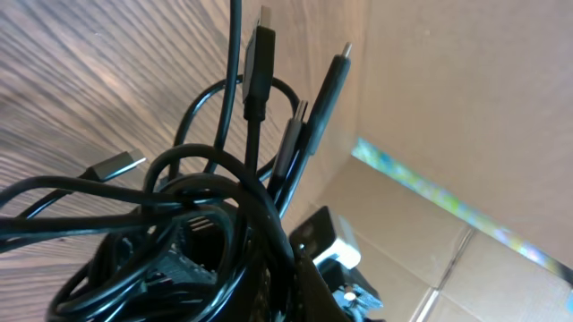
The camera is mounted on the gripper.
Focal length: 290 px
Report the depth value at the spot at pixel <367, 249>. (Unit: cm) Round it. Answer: 86 centimetres
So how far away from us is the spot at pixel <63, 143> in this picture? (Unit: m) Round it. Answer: 0.22 metres
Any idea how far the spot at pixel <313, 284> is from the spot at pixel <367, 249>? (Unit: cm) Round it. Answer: 86 centimetres
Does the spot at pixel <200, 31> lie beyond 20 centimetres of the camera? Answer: yes
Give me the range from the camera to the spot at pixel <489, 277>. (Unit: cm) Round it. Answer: 77 centimetres
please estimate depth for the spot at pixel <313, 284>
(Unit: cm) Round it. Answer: 7 centimetres
